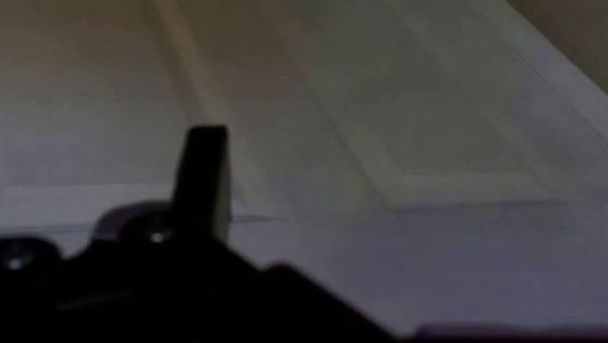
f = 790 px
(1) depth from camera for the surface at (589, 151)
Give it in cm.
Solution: Approximately 92 centimetres.
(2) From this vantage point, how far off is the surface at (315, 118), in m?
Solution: The camera is 0.79 metres from the surface at (315, 118).
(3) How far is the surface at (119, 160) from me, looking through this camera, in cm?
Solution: Close to 64 centimetres.
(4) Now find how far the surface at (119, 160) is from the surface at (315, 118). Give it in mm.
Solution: Approximately 221 millimetres.
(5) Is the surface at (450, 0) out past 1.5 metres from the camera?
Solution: No
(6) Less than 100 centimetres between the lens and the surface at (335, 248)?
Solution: Yes
